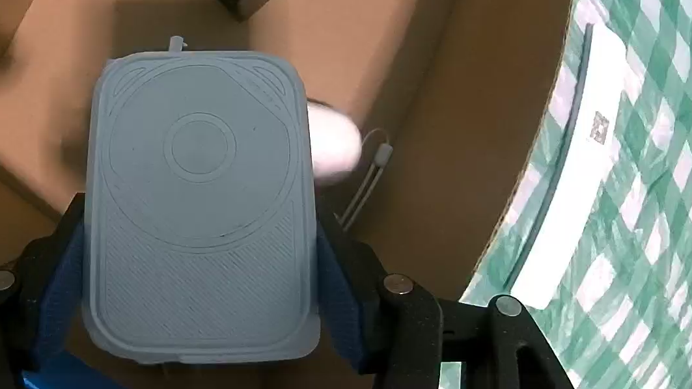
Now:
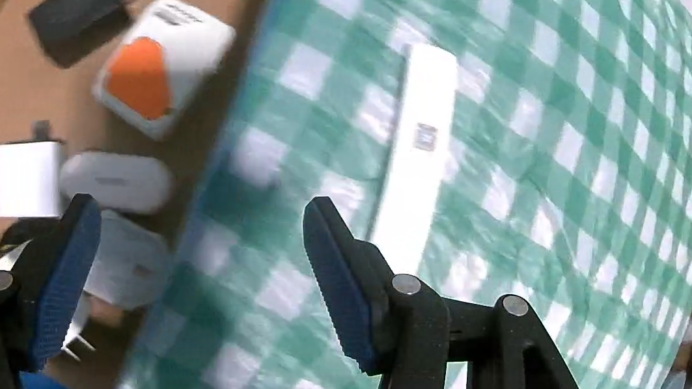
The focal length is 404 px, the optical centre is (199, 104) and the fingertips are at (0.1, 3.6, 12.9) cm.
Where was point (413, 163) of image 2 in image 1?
[587, 154]
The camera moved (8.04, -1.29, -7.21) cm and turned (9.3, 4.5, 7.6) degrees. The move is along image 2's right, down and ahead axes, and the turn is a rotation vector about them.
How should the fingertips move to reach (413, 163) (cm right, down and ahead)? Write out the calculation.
In image 1: (587, 154)
Lens distortion: too large to triangulate
Estimated depth ~ 24.0 cm
Right of the camera ~ 14.3 cm
Down from the camera ~ 4.0 cm
From the fingertips = (right, down, depth) - fingertips = (14.3, 4.0, 24.0) - (0.1, 3.6, 12.9) = (14.2, 0.4, 11.1) cm
Between the fingers? no
